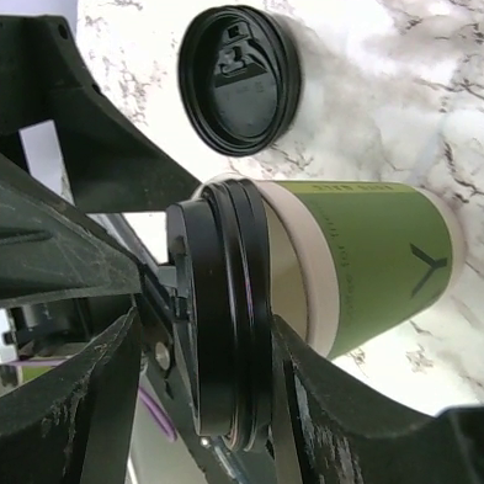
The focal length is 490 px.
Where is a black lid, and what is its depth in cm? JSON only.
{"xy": [238, 69], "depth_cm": 31.1}
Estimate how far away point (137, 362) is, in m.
0.143
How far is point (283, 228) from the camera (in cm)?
16.3
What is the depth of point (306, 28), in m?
0.283
